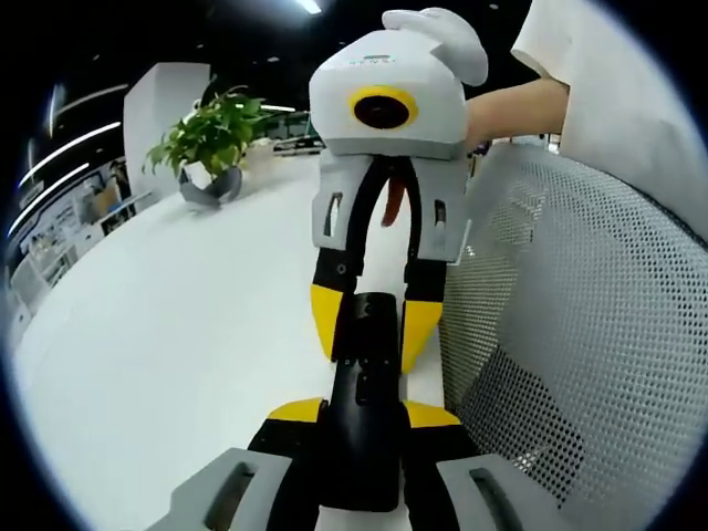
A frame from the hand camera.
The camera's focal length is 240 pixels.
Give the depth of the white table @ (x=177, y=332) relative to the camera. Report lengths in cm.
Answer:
15.8cm or so.
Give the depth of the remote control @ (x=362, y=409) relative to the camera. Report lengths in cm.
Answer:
10.1cm or so.
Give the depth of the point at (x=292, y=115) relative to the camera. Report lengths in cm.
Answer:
436.1cm or so.
